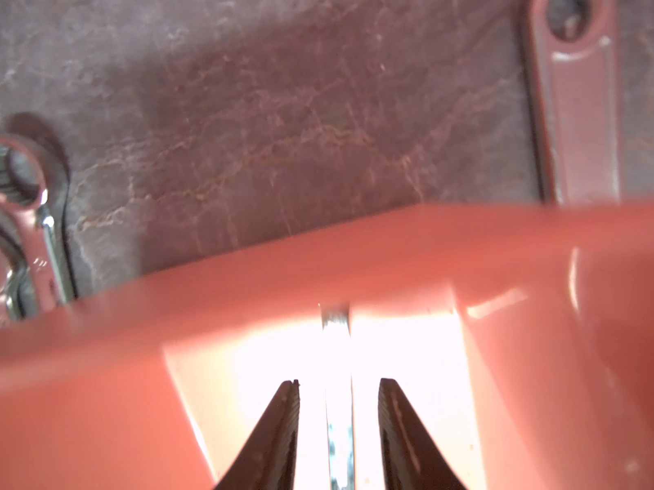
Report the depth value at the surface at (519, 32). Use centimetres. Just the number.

9.5

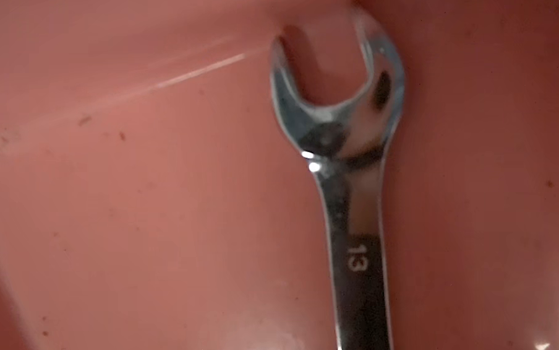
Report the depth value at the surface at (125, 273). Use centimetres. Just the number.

10.6

